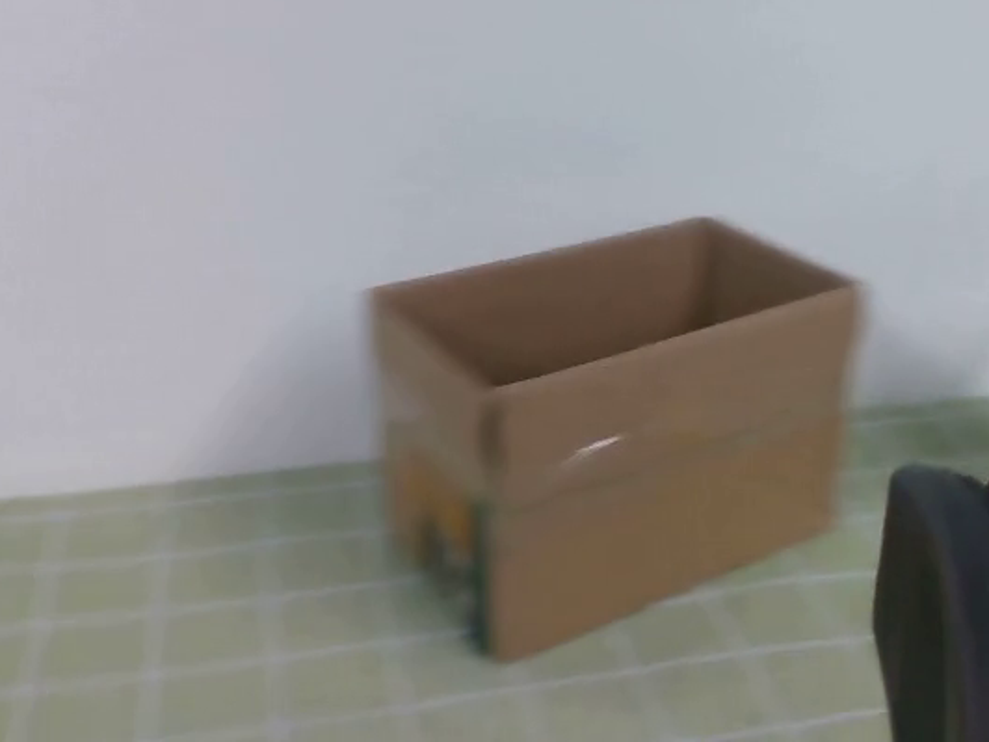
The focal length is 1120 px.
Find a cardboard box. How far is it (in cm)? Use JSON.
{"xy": [618, 417], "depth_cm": 43.8}
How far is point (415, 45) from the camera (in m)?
0.530
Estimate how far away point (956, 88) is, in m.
0.602
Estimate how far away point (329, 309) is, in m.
0.577
